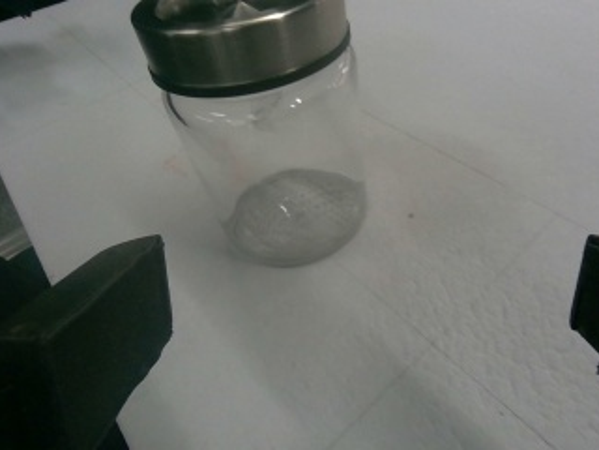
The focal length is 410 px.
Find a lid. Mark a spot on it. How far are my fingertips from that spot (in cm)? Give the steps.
Where the fingertips would meet: pixel (364, 248), depth ≈ 11.2 cm
Lid: pixel (227, 47), depth ≈ 11.5 cm
Forward = object depth - fingertip depth = 11.5 - 11.2 = 0.3 cm
Right of the fingertips ≈ -3.9 cm
Down from the fingertips ≈ -5.7 cm
Distance = √(forward² + right² + down²) = √(0.3² + (-3.9)² + (-5.7)²) = 6.9 cm
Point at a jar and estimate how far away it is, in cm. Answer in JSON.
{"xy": [251, 60], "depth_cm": 11.8}
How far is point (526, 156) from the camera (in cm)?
22.0
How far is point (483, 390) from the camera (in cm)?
14.7
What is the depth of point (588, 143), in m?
0.222
